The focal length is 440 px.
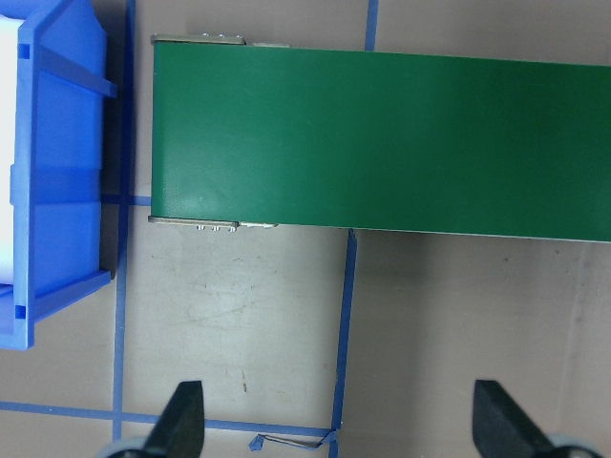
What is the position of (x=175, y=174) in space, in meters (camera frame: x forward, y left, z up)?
(0.387, 0.116, 0.050)

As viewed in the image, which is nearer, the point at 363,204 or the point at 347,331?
the point at 363,204

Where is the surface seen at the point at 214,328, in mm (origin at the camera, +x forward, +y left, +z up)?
(475, 100, -105)

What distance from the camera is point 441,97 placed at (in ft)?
1.241

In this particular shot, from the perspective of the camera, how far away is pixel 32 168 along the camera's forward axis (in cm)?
32.4

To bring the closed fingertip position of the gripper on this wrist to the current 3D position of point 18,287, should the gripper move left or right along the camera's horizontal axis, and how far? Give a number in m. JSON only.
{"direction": "left", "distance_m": 0.228}

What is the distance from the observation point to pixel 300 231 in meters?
0.463

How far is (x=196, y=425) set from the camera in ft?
0.447

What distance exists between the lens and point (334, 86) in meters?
0.378

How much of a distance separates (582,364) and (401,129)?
0.328 meters

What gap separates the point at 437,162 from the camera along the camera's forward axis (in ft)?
1.259

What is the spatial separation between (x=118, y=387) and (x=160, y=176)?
0.252 metres

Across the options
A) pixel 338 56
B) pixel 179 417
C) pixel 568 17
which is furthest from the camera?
pixel 568 17

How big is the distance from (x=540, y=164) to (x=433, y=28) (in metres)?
0.172

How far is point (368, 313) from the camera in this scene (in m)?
0.471

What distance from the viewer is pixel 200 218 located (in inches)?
15.39

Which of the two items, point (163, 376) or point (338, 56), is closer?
point (338, 56)

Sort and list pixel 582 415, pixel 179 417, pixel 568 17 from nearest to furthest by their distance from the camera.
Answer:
1. pixel 179 417
2. pixel 568 17
3. pixel 582 415

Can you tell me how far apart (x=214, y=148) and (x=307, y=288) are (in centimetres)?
17.7

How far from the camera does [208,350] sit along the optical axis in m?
0.478

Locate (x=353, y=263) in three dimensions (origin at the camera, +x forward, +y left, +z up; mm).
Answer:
(465, -48, -35)

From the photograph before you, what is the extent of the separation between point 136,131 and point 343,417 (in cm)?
37.4

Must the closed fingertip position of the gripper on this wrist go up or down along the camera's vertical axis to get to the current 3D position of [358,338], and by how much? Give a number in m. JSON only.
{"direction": "down", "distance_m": 0.058}

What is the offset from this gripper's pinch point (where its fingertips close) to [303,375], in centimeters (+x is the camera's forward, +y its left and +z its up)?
(31.9, 1.8, -9.9)

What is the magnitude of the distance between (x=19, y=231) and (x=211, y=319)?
0.207 metres

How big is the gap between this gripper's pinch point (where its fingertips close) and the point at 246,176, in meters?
0.258
